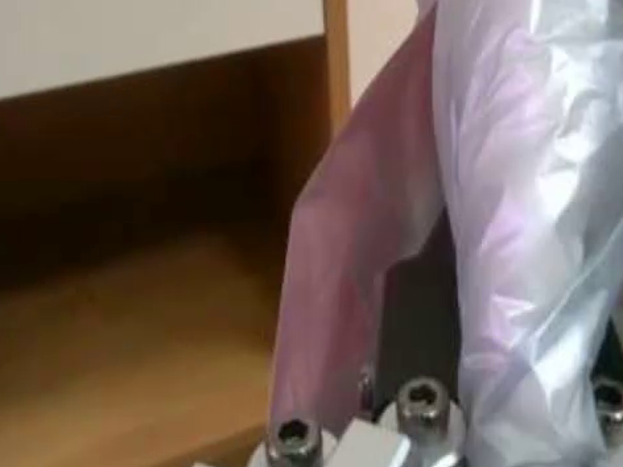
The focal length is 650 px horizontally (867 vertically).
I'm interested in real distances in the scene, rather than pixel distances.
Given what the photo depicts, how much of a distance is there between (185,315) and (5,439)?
13.4 centimetres

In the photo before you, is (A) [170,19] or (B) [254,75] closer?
(A) [170,19]

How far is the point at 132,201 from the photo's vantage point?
0.65m

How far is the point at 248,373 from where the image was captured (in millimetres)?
487

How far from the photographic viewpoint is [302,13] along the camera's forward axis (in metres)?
0.34

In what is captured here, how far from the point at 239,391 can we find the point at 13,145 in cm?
30.1

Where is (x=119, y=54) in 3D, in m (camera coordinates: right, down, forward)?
(-0.089, -0.064, 0.328)

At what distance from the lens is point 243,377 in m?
0.49

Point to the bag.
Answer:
[524,325]

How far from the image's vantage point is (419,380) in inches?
3.93

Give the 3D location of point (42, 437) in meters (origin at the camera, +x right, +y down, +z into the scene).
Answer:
(-0.178, 0.103, 0.470)

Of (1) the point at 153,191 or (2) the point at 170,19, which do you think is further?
(1) the point at 153,191

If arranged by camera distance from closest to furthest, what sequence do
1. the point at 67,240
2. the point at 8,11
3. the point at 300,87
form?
the point at 8,11, the point at 300,87, the point at 67,240

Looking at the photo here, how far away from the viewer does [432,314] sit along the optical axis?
0.11m

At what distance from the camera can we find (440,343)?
0.11 m

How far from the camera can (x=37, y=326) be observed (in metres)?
0.54

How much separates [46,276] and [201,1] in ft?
1.07

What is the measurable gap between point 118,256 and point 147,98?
4.91 inches
